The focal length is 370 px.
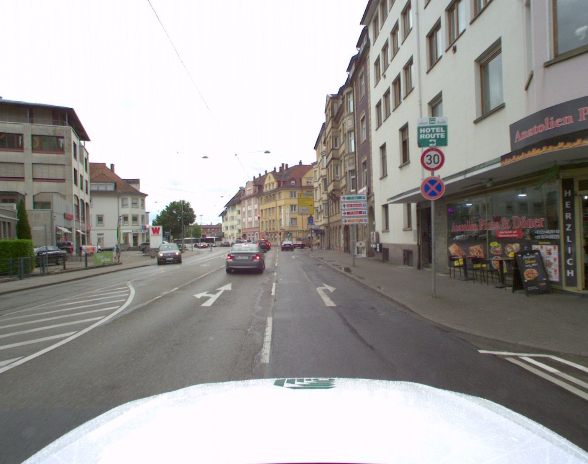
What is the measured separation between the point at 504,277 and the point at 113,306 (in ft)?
32.5

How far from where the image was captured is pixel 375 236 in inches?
944

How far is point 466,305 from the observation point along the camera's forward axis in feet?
26.6

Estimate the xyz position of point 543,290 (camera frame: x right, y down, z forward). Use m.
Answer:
(6.01, 1.38, 8.82)

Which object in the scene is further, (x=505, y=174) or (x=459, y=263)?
(x=459, y=263)

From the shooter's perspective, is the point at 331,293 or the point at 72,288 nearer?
the point at 331,293

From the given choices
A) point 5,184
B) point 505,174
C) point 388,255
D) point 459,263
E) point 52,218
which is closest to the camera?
point 505,174

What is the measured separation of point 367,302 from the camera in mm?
9501

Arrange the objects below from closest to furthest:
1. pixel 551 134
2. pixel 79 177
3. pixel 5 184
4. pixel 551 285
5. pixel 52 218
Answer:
pixel 551 134 → pixel 551 285 → pixel 52 218 → pixel 5 184 → pixel 79 177

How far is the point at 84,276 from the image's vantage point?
1924 cm

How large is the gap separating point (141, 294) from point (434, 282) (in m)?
8.98

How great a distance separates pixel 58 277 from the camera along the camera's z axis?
1862cm

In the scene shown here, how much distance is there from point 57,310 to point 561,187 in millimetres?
11803

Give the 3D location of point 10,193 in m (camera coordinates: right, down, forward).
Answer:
(-29.71, -3.93, 39.54)

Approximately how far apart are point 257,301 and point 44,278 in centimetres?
1451

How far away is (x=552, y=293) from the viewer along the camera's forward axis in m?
8.33

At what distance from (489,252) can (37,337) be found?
37.4 feet

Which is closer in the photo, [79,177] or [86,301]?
[86,301]

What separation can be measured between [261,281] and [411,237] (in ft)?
27.1

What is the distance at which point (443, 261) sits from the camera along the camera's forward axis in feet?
47.5

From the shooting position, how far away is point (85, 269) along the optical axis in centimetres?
2353

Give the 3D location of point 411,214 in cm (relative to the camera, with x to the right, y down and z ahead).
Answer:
(569, -79, 1784)

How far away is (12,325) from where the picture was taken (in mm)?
7326
